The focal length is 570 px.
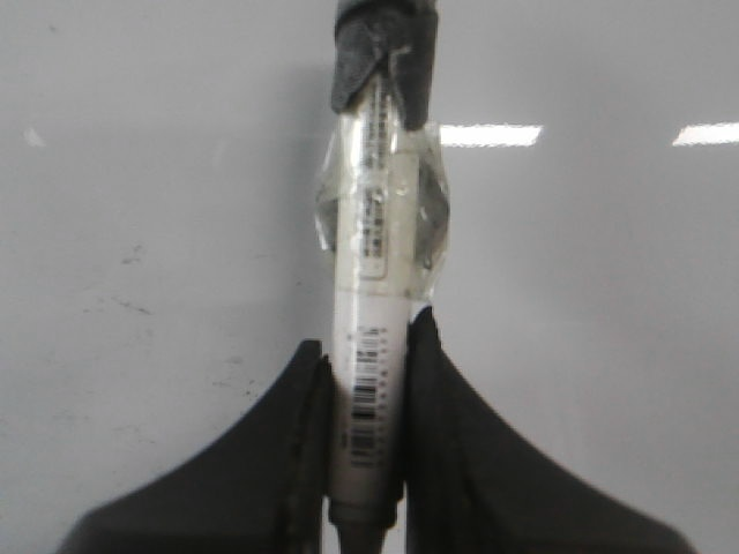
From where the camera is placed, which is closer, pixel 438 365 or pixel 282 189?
pixel 438 365

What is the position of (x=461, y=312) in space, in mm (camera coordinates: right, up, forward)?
(26, -17, 164)

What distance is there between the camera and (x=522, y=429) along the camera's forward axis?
0.564 feet

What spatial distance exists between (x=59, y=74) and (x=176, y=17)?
0.107 feet

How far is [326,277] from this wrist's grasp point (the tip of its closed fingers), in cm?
5.0

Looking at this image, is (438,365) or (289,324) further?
(289,324)

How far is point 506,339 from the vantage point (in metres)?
0.167

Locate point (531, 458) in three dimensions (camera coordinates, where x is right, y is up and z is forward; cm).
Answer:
(2.0, -2.6, 7.2)

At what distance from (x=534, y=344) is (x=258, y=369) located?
0.264ft

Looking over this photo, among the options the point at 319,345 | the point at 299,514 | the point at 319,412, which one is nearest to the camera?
the point at 299,514

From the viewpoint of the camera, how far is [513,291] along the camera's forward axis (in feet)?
0.542

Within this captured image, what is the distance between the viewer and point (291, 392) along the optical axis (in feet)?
0.292

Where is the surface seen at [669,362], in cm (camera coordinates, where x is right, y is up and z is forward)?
(9.0, -3.3, 17.4)

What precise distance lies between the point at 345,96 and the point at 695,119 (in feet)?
0.371

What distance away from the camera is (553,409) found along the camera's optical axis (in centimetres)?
17.2

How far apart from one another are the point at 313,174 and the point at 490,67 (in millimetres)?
56

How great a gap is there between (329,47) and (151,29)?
0.045m

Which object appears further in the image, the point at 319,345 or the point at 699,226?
the point at 699,226

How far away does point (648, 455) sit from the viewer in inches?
7.01

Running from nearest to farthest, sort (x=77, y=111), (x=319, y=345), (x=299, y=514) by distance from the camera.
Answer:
1. (x=299, y=514)
2. (x=319, y=345)
3. (x=77, y=111)

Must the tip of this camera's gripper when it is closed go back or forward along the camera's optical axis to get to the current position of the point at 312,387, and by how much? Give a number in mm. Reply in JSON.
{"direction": "back", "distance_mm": 25}

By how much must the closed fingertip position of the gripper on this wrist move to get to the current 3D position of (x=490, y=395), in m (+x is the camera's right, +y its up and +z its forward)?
(0.036, -0.009, 0.053)

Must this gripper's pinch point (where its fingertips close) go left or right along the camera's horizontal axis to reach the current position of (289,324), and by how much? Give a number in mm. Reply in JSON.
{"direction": "left", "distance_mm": 23}

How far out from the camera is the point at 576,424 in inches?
6.84

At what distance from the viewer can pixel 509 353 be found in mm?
168

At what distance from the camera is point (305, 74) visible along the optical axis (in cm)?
15.0

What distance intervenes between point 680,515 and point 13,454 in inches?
7.87
